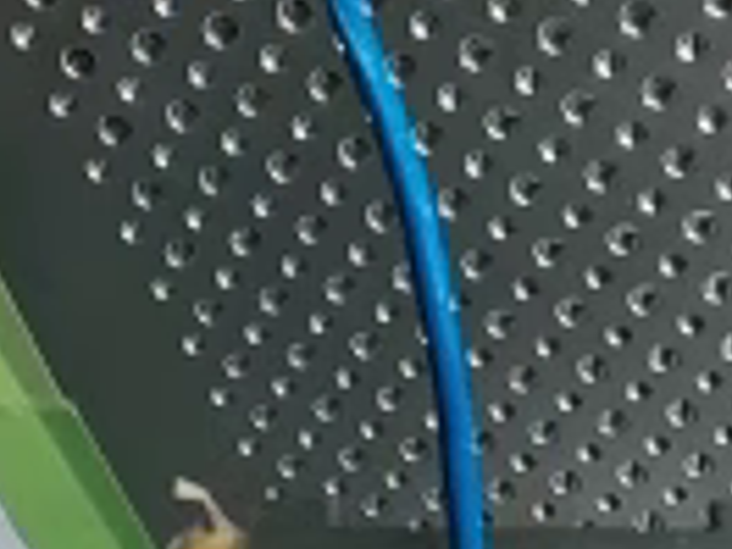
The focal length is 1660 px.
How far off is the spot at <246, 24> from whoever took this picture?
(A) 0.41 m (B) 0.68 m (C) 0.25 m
(A) 0.41 m
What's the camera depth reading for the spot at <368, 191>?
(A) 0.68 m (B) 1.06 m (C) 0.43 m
(C) 0.43 m
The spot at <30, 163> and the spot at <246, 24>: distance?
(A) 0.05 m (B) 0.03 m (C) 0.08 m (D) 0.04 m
(C) 0.08 m
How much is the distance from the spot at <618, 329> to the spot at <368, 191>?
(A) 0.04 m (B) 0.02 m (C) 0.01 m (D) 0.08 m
(D) 0.08 m
